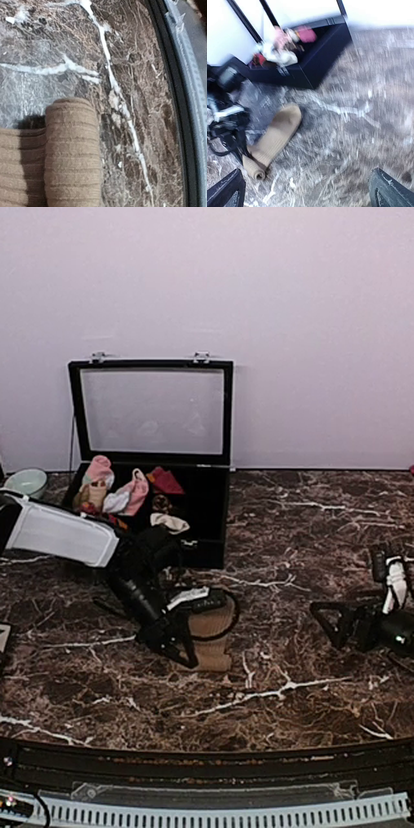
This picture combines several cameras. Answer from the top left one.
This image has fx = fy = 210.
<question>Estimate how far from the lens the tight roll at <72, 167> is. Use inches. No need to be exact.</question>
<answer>Estimated at 3 inches.</answer>
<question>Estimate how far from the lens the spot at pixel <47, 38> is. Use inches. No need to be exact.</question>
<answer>Estimated at 5 inches.</answer>
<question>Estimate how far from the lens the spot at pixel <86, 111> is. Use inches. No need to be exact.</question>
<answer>Estimated at 4 inches.</answer>
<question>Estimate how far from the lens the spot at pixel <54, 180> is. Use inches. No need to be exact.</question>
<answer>Estimated at 3 inches.</answer>
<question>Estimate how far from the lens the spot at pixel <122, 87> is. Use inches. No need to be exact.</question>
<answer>Estimated at 6 inches.</answer>
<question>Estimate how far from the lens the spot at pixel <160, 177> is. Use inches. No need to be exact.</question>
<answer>Estimated at 7 inches.</answer>
